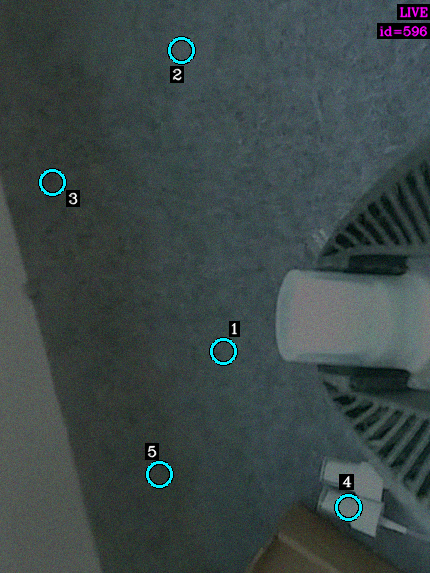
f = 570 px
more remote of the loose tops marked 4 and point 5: point 5
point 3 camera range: 44.3 centimetres
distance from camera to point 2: 38.3 centimetres
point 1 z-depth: 40.9 centimetres
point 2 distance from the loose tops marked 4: 32.2 centimetres
